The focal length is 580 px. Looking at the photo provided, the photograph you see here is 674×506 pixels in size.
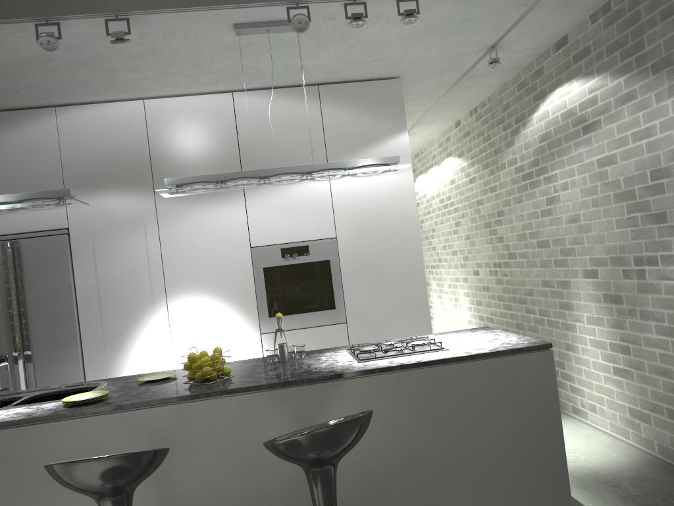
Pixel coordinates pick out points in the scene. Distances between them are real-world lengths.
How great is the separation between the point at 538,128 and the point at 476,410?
289cm

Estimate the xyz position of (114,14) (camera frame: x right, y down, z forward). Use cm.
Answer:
(-121, -129, 317)

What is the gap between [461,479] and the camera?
289 cm

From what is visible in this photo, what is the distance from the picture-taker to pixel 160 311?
15.1 ft

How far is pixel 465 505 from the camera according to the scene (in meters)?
2.89

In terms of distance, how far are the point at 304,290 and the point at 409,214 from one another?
1078mm

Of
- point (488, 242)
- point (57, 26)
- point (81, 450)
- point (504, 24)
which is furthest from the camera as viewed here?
point (488, 242)

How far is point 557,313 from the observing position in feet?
16.3

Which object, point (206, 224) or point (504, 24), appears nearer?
point (504, 24)

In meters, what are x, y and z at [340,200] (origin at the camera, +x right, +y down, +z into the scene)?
(0.03, -0.43, 4.79)

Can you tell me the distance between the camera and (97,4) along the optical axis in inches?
124

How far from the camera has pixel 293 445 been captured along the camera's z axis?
2.16m

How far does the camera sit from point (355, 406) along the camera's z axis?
2.84m

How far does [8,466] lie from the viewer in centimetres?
265

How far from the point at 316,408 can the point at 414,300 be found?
85.6 inches

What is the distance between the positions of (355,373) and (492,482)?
2.91 feet

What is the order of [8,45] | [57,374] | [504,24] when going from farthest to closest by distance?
[57,374] → [504,24] → [8,45]

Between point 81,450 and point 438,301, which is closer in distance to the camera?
point 81,450

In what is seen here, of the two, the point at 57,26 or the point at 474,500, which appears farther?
the point at 57,26

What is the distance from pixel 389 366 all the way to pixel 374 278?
196 cm

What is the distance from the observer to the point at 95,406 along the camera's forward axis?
275 centimetres

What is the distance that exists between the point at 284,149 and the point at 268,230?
67cm

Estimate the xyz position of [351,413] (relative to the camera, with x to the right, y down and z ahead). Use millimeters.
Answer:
(72, 780, 2839)
